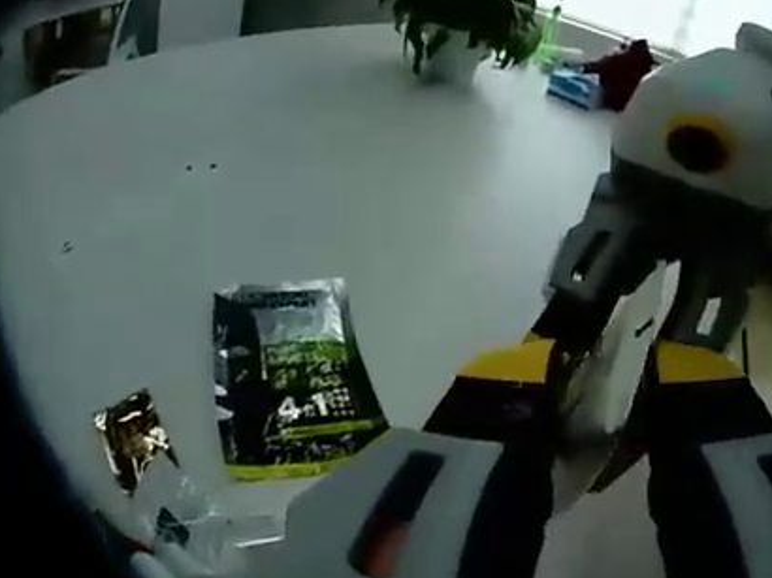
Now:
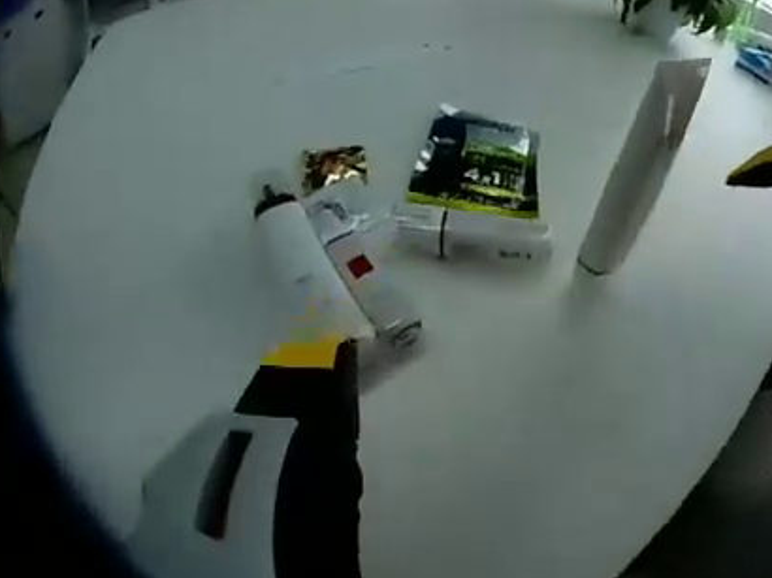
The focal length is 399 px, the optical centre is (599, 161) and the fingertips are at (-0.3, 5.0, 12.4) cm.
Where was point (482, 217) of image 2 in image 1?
[329, 481]
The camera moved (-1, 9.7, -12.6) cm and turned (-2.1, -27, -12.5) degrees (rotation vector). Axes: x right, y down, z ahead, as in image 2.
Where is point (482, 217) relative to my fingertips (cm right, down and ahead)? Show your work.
Match in image 1: (329, 481)
Lens distortion: too large to triangulate
Estimated depth ≈ 28.9 cm
Right of the camera ≈ -8.7 cm
Down from the camera ≈ 4.2 cm
Offset = (right, down, depth) − fingertips = (-8.7, 4.2, 28.9) − (-0.3, 5.0, 12.4) = (-8.4, -0.8, 16.5) cm
Would the fingertips close on that exact spot? no
